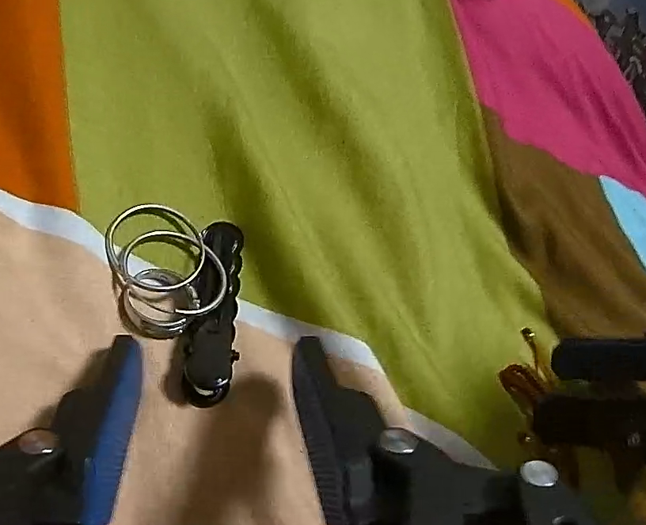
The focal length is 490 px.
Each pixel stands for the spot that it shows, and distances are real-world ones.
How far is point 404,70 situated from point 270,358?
154 millimetres

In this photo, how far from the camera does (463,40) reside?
249 mm

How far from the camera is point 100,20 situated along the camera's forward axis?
146 mm

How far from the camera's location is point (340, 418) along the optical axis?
9.4 cm

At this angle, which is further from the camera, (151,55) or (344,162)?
(344,162)

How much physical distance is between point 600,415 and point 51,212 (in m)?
0.178

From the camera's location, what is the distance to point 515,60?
0.953ft

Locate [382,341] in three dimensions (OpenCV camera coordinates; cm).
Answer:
(2.0, 2.6, 15.9)

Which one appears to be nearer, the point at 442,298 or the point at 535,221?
the point at 442,298

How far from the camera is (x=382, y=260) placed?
175mm

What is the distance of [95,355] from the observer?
0.110 m

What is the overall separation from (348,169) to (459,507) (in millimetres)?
135

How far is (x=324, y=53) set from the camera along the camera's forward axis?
0.624 ft

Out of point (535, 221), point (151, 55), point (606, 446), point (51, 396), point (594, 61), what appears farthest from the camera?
point (594, 61)

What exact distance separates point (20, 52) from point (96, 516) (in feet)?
0.467

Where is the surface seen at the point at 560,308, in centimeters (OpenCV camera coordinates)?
(11.6, 2.3, 21.7)

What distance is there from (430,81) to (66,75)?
0.558ft

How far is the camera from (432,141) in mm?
217

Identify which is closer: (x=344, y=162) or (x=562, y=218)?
(x=344, y=162)

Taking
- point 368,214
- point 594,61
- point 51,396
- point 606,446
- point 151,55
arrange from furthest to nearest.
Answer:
point 594,61 → point 368,214 → point 151,55 → point 606,446 → point 51,396

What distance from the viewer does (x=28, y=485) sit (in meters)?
0.062

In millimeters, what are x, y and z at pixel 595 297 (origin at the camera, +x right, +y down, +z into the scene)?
(148, 20, 232)

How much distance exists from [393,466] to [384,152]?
13.4cm
